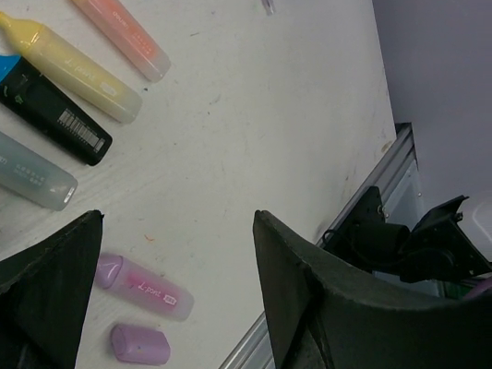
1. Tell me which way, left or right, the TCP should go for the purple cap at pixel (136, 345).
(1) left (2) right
1
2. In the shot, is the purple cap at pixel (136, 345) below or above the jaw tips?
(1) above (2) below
2
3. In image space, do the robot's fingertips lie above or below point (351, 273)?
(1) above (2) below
1
